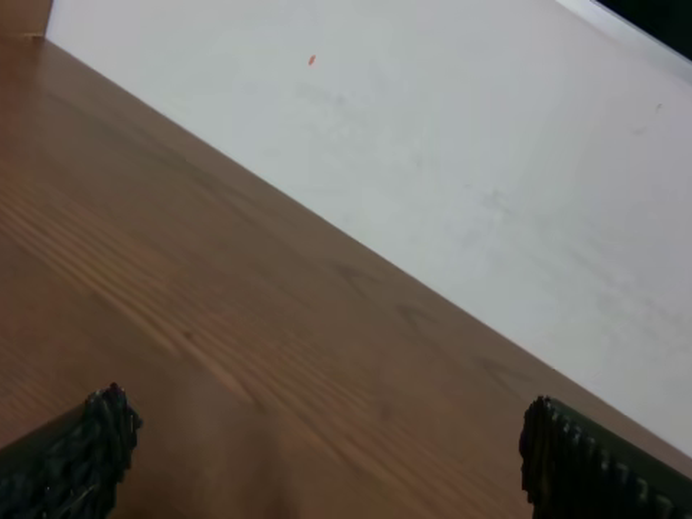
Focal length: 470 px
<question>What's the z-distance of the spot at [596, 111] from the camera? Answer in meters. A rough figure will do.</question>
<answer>Around 0.52 meters.</answer>
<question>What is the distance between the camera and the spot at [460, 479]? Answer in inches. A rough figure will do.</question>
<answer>Around 15 inches.</answer>
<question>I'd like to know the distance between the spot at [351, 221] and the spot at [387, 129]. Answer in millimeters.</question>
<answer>Around 128 millimeters.</answer>
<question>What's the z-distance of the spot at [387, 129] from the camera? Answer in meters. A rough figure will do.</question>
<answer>Around 0.57 meters.</answer>
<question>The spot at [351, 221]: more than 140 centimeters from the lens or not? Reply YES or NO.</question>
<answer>NO.</answer>
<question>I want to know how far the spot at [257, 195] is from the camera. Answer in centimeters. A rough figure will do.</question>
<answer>Around 58 centimeters.</answer>
